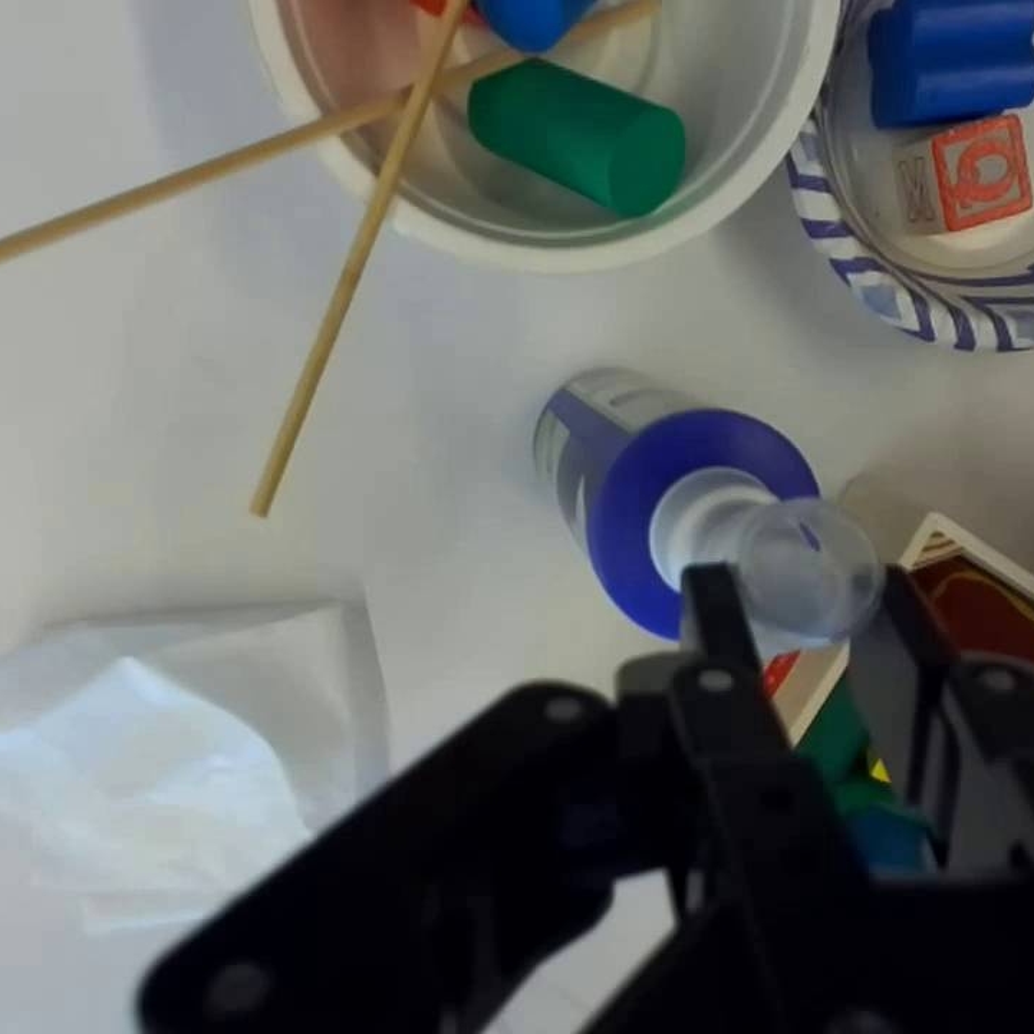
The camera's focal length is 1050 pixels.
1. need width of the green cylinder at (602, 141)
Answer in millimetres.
29
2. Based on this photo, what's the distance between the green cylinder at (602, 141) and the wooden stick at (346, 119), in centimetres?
6.6
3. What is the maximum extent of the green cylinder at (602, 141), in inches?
2.6
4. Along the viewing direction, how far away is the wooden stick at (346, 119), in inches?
10.6
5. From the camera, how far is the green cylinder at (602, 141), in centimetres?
28.0
